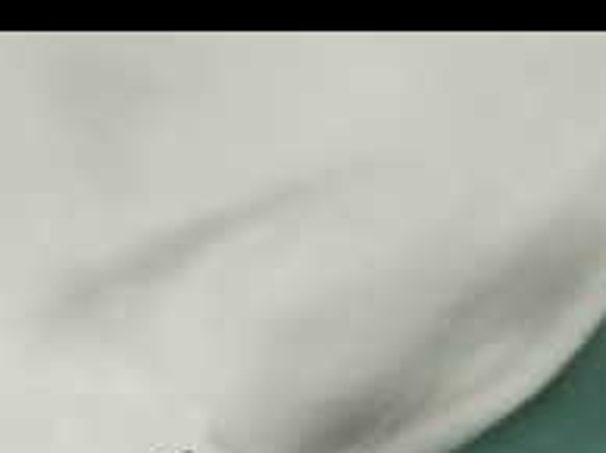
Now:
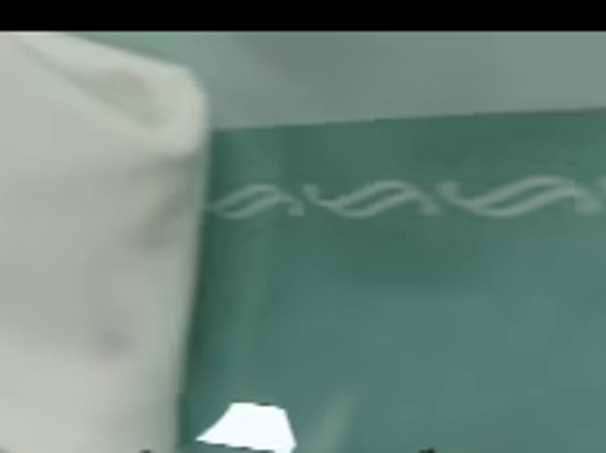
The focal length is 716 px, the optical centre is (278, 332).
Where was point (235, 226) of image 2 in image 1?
moved
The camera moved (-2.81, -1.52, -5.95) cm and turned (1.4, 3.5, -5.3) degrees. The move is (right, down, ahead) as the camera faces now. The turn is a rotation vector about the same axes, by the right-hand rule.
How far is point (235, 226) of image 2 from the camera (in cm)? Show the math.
Match in image 1: it moved, so can't triangulate
Depth by eye: about 21.7 cm
